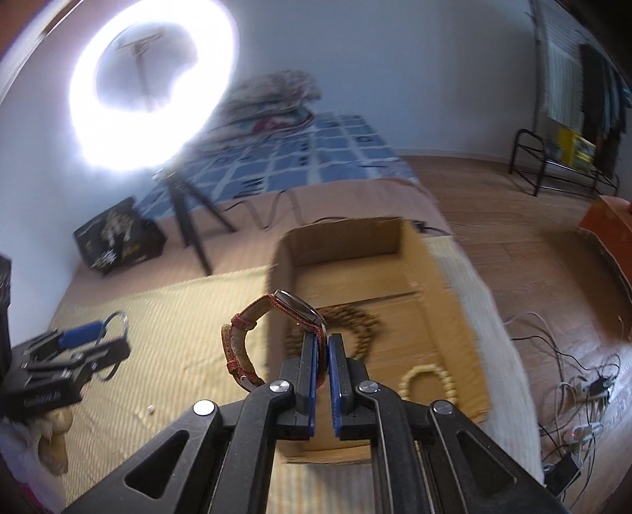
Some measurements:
Measured from the camera, the farther of the red-strapped watch @ (x=240, y=350) and point (x=245, y=220) is point (x=245, y=220).
The depth of point (x=489, y=159) is 1384 millimeters.
The distance between the lens and point (x=143, y=250) is 414 millimeters.
Comparing point (x=478, y=256) and point (x=237, y=418), the smaller distance from the camera belongs to point (x=237, y=418).
The image puts point (x=222, y=132) at a depth of 910 millimeters.
The straight-line distance between point (x=222, y=132) and the red-strapped watch @ (x=240, y=350) is 1117 millimeters.
distance from point (x=245, y=220) to point (x=143, y=250) is roughly 233 millimeters
Point (x=470, y=143) is at a depth of 1326 millimeters.
